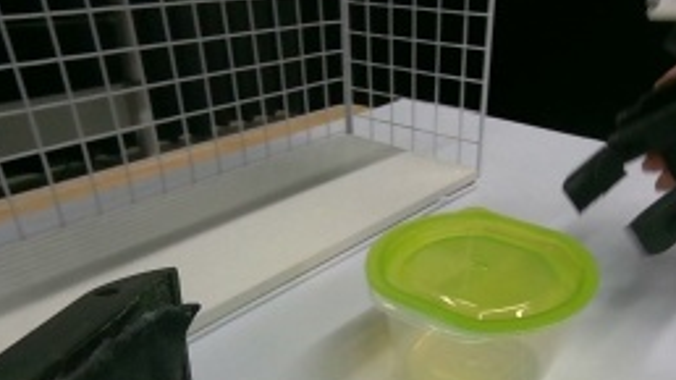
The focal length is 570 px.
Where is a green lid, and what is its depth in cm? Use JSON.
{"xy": [470, 266], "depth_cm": 29.3}
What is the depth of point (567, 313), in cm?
23.0
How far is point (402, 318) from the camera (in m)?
0.236
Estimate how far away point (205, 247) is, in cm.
36.3
